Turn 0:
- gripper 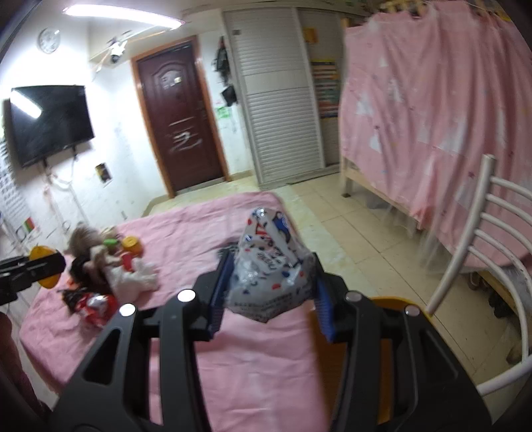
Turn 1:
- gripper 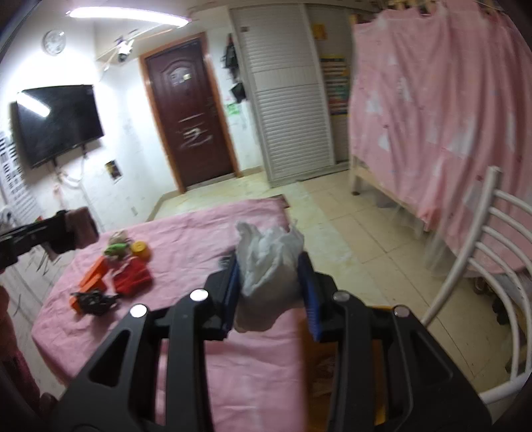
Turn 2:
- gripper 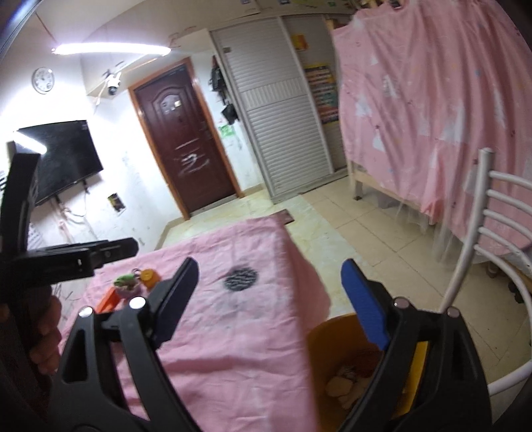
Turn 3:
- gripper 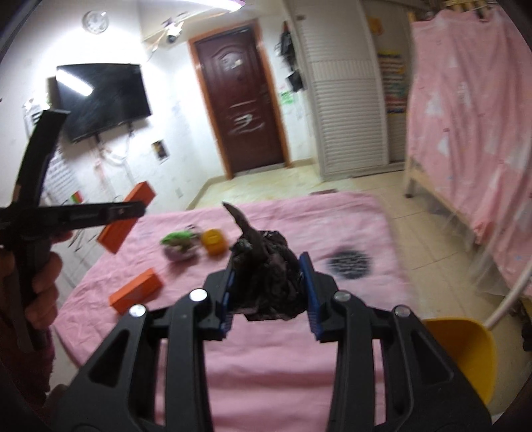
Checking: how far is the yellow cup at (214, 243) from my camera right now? 290 millimetres
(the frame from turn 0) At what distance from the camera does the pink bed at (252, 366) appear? 133 millimetres
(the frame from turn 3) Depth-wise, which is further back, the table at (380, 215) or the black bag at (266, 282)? the table
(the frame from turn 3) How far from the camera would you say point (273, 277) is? 98 millimetres
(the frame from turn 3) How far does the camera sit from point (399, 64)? 1404 millimetres
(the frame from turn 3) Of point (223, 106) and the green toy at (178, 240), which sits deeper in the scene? point (223, 106)
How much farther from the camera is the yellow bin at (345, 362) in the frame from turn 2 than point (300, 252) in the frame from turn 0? 240 millimetres
